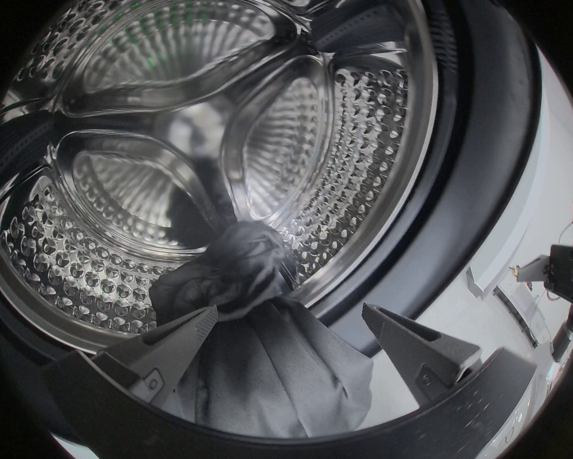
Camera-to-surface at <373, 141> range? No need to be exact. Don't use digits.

Twenty-one centimetres.

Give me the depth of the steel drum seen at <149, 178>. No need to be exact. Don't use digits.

Nineteen centimetres.

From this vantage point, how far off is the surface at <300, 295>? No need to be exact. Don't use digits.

Sixteen centimetres.

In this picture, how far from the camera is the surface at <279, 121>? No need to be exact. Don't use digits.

Twenty-four centimetres.

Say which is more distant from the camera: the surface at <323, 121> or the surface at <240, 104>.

The surface at <323, 121>.

